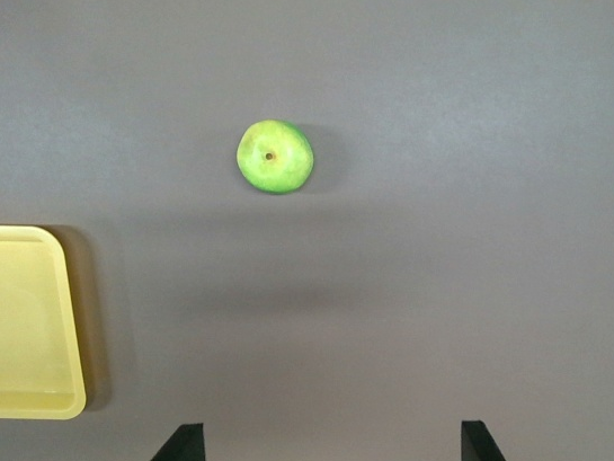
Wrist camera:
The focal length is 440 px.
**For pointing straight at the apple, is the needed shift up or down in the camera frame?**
up

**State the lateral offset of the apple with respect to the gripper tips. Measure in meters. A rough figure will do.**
left by 0.08 metres

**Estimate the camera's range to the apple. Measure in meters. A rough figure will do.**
0.46 metres

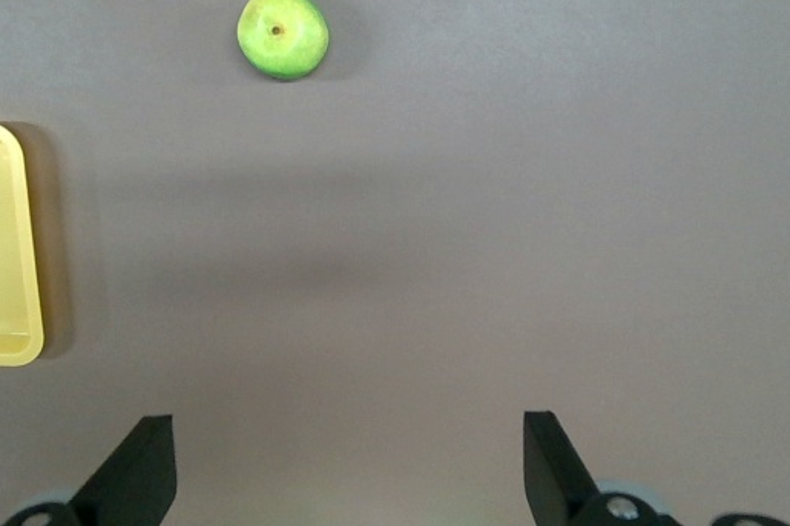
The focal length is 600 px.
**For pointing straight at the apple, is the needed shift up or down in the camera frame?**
up

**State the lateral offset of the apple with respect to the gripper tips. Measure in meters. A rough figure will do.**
left by 0.08 metres

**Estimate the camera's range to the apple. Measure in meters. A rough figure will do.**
0.52 metres

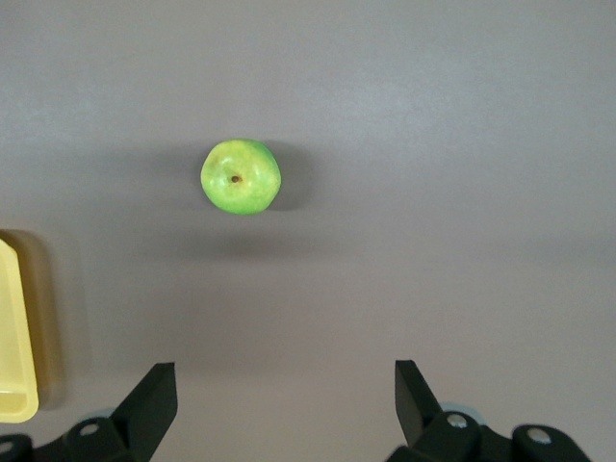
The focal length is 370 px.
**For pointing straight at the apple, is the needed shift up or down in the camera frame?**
up

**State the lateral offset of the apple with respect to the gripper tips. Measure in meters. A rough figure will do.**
left by 0.06 metres

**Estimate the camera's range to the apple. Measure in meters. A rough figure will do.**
0.37 metres

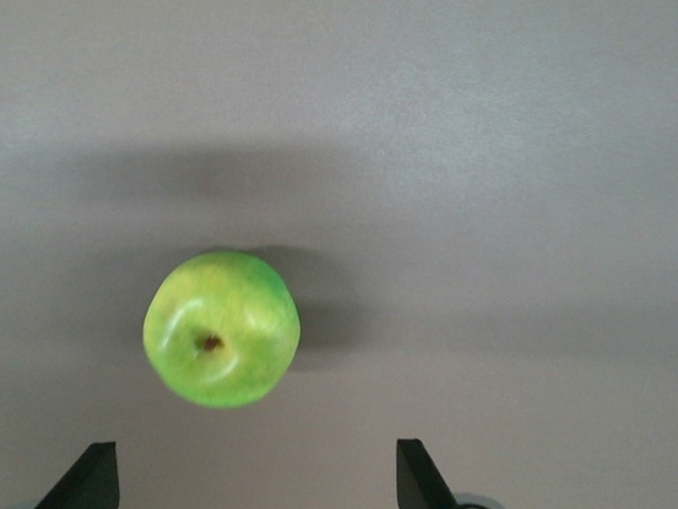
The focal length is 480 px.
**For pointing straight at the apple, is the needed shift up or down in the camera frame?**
up

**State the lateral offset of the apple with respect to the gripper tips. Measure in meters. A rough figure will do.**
left by 0.02 metres

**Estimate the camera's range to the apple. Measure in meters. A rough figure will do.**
0.23 metres

